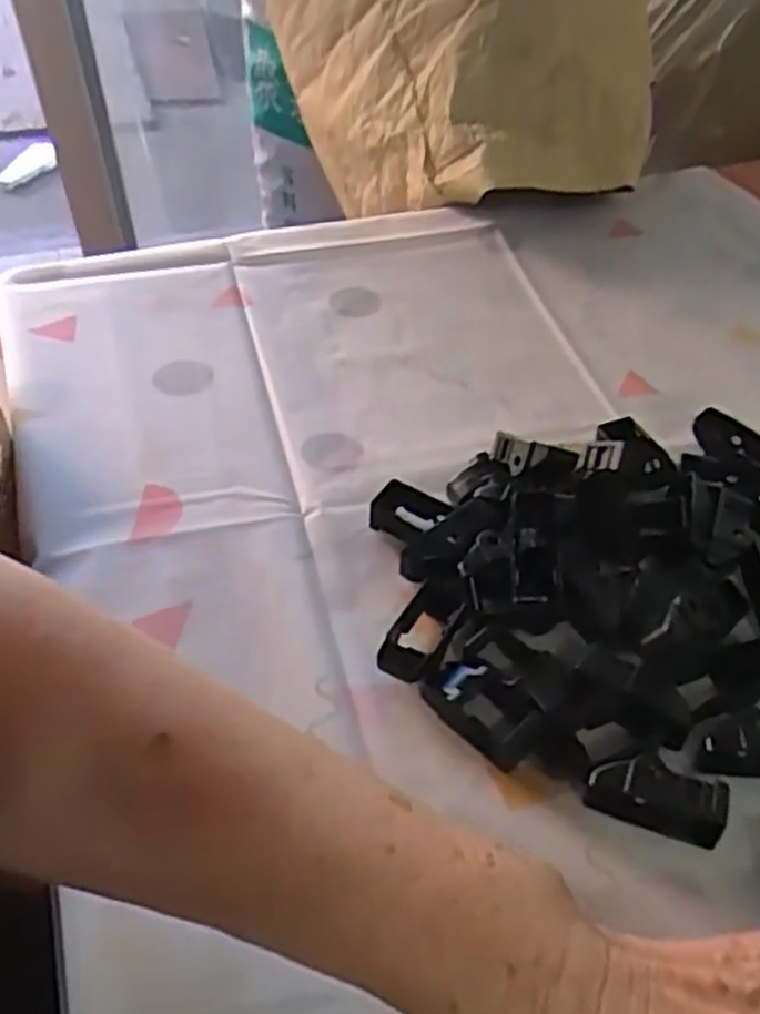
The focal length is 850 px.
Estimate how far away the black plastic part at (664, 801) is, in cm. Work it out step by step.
Endpoints: (590, 770), (727, 820)
True size ~ 5.4 cm
Size in the image = sqrt((727 - 590)**2 + (820 - 770)**2) = 146 px
Depth = focal length * true size / size in the image = 850 * 5.4 / 146 = 31.4 cm
